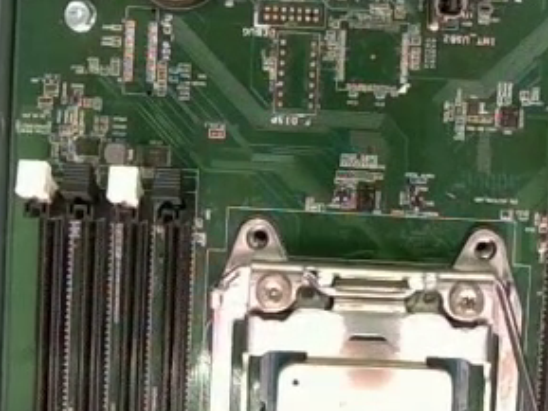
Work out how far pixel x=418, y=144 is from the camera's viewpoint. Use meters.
0.182
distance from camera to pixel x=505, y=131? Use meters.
0.180
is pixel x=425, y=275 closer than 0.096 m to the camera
No
